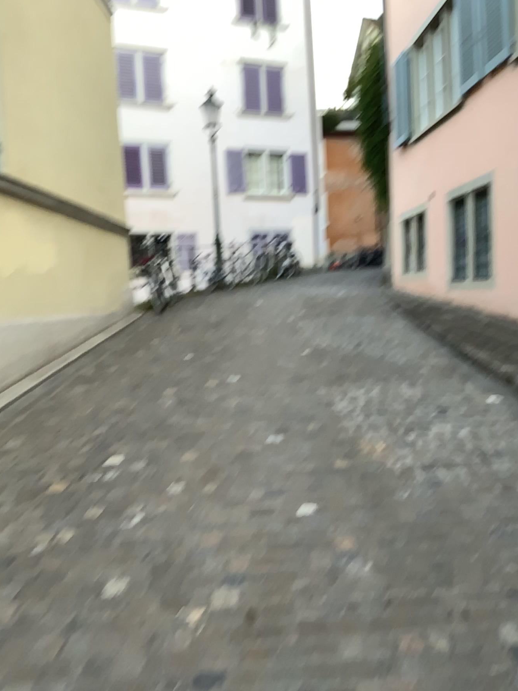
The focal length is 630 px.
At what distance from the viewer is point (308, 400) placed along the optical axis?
184 inches

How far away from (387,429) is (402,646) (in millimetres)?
2096

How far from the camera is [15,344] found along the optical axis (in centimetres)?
477

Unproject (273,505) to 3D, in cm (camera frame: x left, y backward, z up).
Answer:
(-7, -297, -75)

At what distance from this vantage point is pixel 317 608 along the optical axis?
2192 millimetres

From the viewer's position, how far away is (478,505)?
290cm

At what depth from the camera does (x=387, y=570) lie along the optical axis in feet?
7.93

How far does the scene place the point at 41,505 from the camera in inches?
119

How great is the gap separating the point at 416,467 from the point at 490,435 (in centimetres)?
66

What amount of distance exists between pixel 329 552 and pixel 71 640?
3.32 feet

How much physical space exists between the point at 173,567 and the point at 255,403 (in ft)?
7.22

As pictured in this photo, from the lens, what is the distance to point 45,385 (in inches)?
192

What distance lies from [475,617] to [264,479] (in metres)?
1.36

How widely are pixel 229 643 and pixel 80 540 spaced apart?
957mm

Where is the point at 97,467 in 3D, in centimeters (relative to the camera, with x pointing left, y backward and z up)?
(87, -343, -66)

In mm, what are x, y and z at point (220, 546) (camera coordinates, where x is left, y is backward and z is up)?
(157, -2602, -825)

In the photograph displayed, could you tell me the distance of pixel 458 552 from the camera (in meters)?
2.54

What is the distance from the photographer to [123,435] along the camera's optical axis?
154 inches
